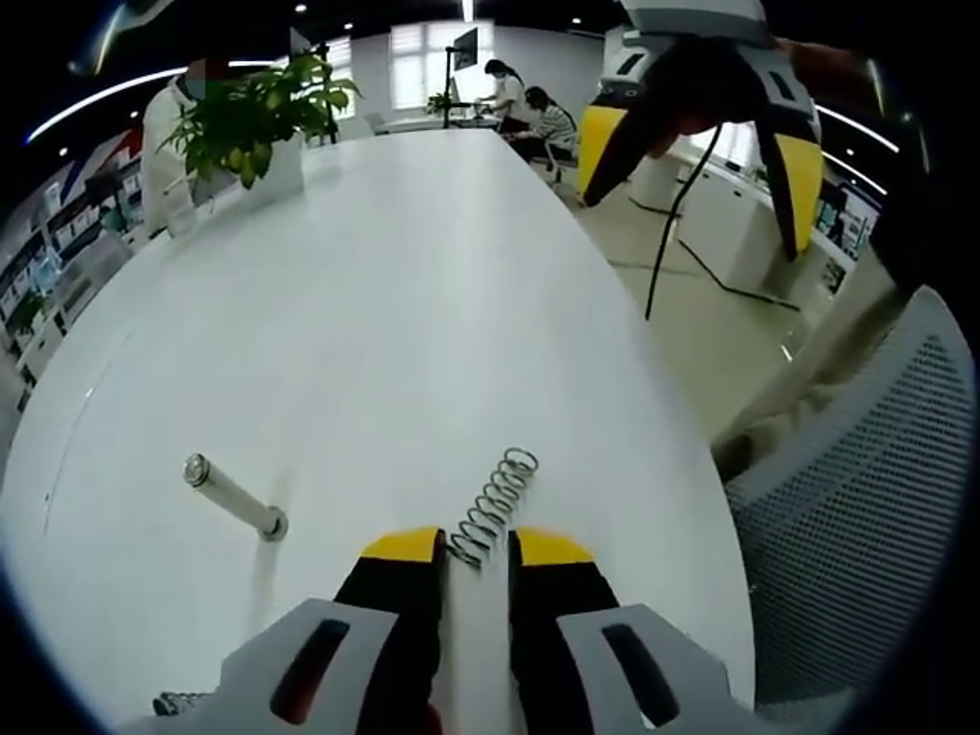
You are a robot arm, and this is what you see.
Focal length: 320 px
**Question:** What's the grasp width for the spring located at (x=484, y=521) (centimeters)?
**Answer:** About 1.6 cm

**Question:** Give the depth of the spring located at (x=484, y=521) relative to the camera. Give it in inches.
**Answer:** About 5.0 in

